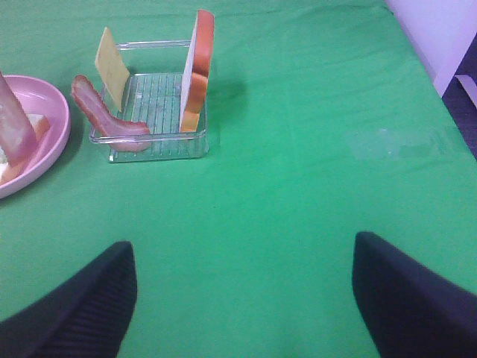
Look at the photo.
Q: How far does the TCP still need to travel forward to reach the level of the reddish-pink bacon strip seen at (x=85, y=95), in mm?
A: 322 mm.
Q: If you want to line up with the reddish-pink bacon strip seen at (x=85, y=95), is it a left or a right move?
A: Left.
